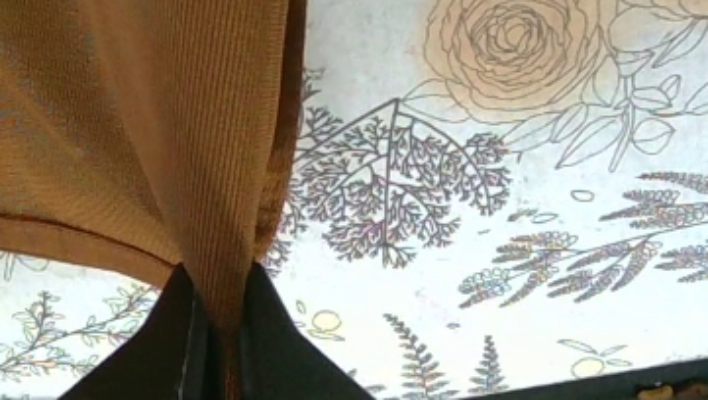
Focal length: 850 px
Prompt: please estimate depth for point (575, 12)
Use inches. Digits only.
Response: 7.2

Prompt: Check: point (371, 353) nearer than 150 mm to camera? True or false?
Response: false

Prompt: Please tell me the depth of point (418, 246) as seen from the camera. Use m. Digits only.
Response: 0.215

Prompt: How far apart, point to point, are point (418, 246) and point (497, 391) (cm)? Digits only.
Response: 5.7

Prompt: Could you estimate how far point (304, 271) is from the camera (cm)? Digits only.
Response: 21.7

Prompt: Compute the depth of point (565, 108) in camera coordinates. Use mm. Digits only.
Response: 195

